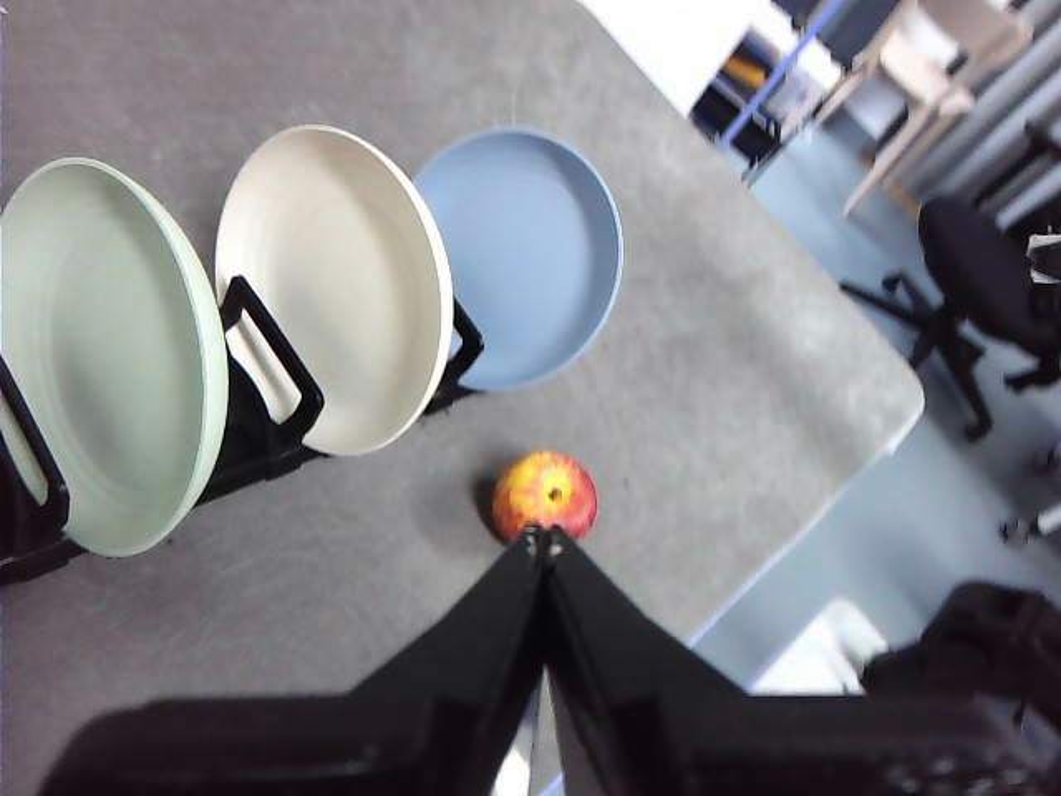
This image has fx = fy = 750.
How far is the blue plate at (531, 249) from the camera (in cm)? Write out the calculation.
Real size ≈ 18.3 cm
Edges: (515, 129), (526, 383)
Size in pixels = √((526 - 515)² + (383 - 129)²) = 254 px
Depth = focal length · real size / size in pixels = 750 · 18.3 / 254 = 54.0 cm
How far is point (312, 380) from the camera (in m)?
0.447
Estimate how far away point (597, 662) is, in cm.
8.5
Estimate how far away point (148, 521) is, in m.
0.380
